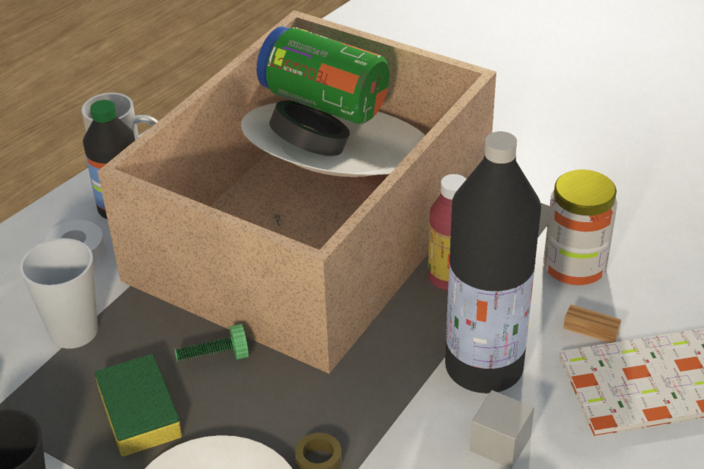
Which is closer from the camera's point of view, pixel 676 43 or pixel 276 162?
pixel 276 162

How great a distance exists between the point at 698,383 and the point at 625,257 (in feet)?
0.72

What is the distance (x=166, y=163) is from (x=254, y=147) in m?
0.19

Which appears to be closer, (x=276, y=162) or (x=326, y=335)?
(x=326, y=335)

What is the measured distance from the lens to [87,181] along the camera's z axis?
1595 mm

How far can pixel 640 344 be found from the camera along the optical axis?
133.4 centimetres

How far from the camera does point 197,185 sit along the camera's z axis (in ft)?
4.92

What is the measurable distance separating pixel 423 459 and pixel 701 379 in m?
0.32

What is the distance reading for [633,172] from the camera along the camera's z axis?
62.34 inches

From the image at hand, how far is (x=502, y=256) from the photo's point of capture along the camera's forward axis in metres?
1.16

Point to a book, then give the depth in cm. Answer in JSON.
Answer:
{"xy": [639, 381], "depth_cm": 129.4}

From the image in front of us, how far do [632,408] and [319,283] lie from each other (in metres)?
0.36

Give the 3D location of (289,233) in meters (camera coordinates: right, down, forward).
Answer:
(-0.079, -0.001, 1.498)

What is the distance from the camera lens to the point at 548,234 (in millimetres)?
1405

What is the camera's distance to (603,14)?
6.194 ft

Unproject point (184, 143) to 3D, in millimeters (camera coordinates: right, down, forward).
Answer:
(-204, -110, 1441)

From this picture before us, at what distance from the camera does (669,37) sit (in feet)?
6.01

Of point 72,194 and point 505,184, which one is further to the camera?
point 72,194
